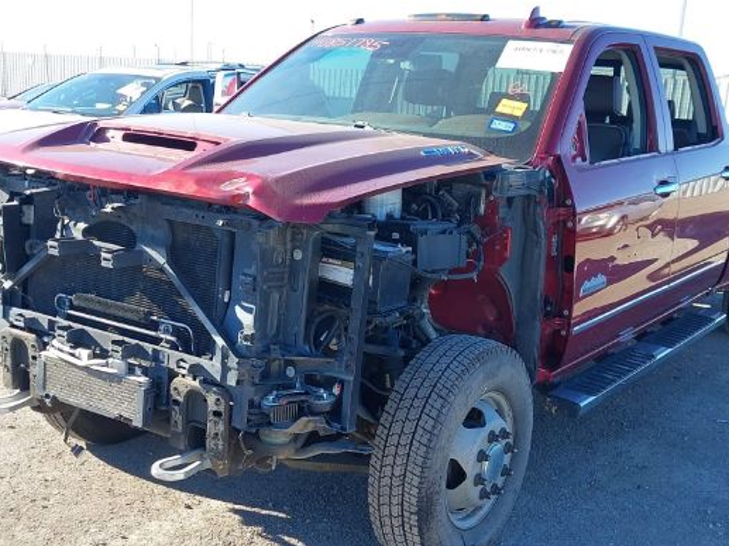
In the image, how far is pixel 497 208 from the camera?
411 centimetres

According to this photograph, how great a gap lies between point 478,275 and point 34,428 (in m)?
2.50

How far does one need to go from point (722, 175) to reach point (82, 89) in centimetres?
768

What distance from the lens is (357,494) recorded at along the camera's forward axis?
458cm

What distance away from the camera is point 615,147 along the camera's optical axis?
508cm

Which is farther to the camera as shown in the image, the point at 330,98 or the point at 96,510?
the point at 330,98

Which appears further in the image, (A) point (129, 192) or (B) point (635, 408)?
(B) point (635, 408)

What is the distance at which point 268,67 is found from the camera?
5656 millimetres

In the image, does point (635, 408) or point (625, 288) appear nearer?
point (625, 288)

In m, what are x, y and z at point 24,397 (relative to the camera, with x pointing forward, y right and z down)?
(4.10, -1.39, 0.51)

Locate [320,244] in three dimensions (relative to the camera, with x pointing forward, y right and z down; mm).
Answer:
(3518, -154, -99)

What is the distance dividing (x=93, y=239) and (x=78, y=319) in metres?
0.35

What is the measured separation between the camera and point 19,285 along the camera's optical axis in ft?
13.4

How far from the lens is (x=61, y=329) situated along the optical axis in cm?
390

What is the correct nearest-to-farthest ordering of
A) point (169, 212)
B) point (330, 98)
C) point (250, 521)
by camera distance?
point (169, 212) < point (250, 521) < point (330, 98)

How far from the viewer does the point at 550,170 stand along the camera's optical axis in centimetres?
433

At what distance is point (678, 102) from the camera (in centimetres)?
631

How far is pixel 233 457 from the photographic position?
3.49 meters

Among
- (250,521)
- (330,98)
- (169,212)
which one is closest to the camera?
(169,212)

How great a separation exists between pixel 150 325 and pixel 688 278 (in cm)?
348

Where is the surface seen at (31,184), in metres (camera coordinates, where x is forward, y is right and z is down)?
(3.99, -1.31, -0.35)

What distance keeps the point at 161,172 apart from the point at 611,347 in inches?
111

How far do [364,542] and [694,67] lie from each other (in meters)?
3.80
